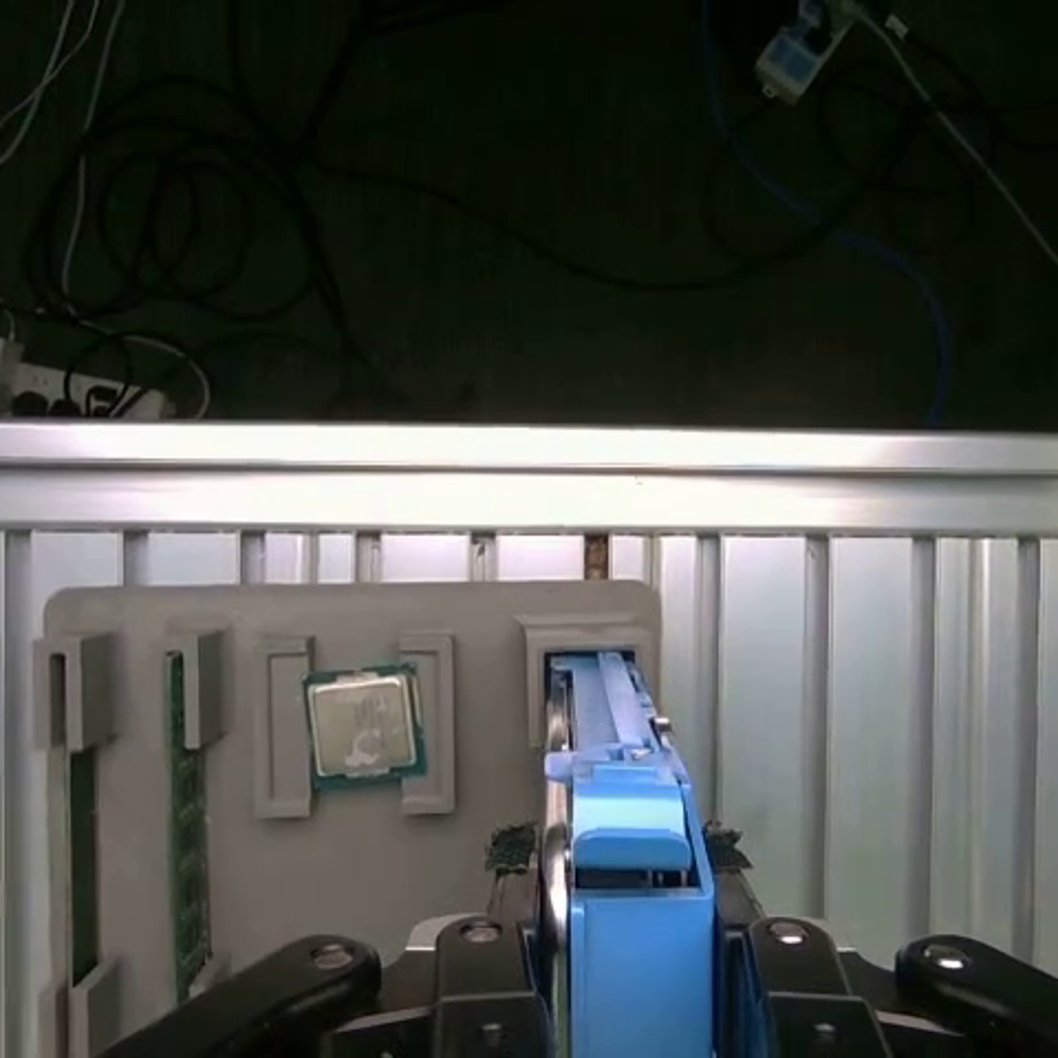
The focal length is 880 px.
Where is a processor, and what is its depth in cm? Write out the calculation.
Position in the image: (364, 726)
Edges: (307, 731), (419, 720)
Size in the image = √((419 - 307)² + (731 - 720)²) = 113 px
Actual size ≈ 3.6 cm
Distance = focal length × actual size / size in the image = 880 × 3.6 / 113 = 28.0 cm
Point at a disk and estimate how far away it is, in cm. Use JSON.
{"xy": [633, 918], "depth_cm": 12.4}
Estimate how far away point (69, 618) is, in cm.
28.7
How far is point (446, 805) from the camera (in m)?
0.288
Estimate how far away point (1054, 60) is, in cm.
114.5
